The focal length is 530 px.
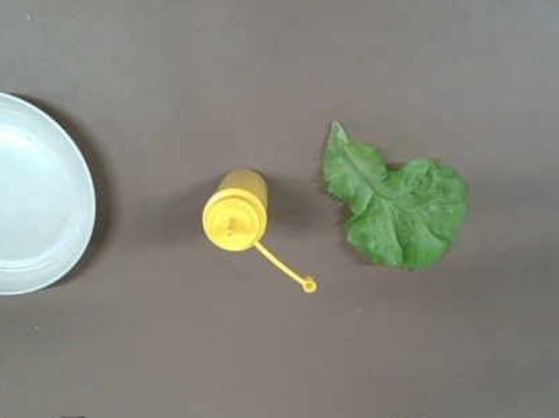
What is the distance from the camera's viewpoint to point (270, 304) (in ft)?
1.814

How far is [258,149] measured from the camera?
51.9 cm

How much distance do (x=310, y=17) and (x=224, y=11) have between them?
79 millimetres

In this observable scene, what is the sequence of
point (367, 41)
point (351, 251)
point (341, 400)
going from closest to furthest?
point (367, 41) → point (351, 251) → point (341, 400)

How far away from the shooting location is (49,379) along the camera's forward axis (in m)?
0.568

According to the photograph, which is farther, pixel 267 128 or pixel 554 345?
pixel 554 345

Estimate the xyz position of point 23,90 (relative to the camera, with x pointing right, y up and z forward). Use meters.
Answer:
(-0.242, 0.112, 0.506)

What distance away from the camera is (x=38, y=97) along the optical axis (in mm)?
507

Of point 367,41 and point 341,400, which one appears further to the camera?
point 341,400

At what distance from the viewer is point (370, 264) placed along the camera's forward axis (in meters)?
0.545

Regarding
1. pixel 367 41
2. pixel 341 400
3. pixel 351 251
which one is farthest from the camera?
pixel 341 400

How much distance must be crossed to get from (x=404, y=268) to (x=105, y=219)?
0.310 meters

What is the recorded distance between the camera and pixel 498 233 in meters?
0.539

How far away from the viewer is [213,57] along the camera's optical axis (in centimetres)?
50.2

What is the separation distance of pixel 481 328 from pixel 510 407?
0.351 feet

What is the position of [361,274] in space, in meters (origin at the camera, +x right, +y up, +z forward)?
(0.086, -0.069, 0.547)

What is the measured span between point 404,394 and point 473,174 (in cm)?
25.2

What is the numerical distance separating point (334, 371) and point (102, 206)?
301mm

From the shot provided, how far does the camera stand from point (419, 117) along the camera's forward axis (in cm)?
51.5

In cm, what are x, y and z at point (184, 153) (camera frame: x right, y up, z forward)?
(-9.2, 5.4, 51.9)

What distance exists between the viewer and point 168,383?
57.1 centimetres

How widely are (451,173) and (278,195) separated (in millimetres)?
172

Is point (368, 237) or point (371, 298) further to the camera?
point (371, 298)
